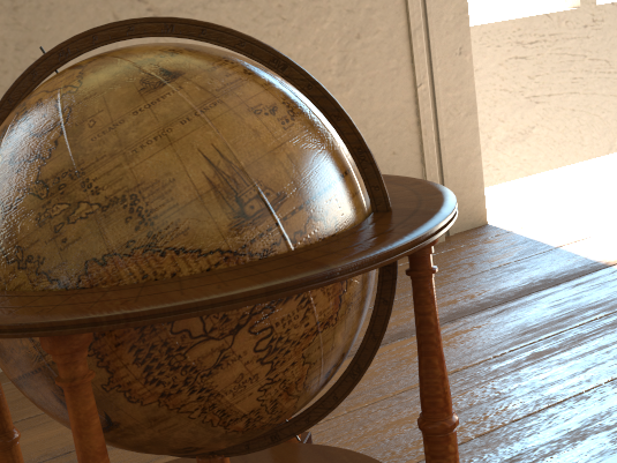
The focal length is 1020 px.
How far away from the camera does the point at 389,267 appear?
2.20m

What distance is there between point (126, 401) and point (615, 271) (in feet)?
11.5

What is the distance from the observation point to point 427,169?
19.4 ft

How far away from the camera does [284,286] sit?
1.74 meters

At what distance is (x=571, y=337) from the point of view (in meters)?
4.13

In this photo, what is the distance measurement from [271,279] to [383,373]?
7.69ft

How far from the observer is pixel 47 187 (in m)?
1.93

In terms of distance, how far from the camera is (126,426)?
2.03m

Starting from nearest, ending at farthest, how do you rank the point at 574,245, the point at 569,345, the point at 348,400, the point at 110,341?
the point at 110,341
the point at 348,400
the point at 569,345
the point at 574,245

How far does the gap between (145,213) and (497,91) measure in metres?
5.87

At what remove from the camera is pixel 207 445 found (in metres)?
2.13

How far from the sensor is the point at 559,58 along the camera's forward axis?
25.3 feet

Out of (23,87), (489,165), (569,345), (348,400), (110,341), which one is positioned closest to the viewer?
(110,341)

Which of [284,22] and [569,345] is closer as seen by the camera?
[569,345]

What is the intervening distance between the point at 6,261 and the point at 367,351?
0.79 m

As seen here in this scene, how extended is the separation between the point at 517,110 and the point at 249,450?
559 cm

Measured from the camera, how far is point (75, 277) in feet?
6.19

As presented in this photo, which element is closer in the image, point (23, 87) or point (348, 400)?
point (23, 87)

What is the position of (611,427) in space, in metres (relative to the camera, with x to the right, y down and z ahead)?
(0.98, 0.63, 3.24)

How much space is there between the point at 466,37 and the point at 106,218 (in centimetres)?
453

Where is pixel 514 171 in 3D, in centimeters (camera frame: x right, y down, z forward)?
(153, -44, 760)

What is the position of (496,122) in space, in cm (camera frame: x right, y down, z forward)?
(136, -78, 745)
